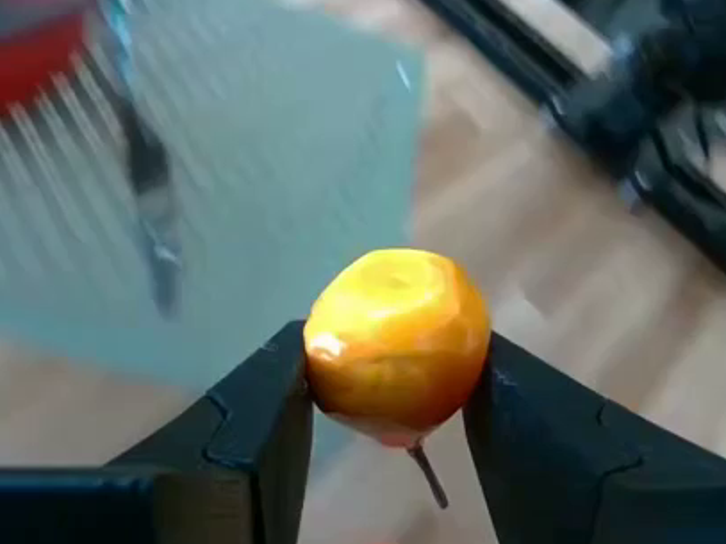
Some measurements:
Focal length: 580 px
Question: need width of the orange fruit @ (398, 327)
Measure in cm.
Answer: 2.7

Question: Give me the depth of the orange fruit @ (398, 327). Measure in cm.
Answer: 8.4

